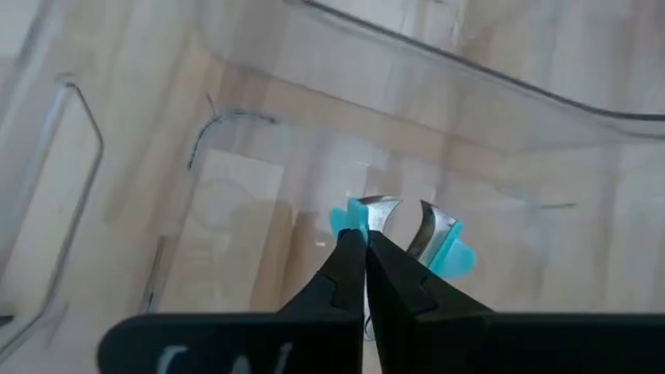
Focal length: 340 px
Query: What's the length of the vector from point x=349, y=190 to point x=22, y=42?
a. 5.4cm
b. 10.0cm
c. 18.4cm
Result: c
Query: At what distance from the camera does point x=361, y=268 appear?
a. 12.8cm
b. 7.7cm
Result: b
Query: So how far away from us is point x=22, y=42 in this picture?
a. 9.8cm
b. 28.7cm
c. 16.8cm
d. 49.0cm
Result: c
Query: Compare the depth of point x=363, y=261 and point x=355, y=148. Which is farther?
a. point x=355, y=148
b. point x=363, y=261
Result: a
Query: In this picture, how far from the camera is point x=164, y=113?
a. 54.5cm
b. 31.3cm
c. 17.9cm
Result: c
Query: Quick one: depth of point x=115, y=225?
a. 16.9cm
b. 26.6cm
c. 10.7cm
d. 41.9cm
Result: a
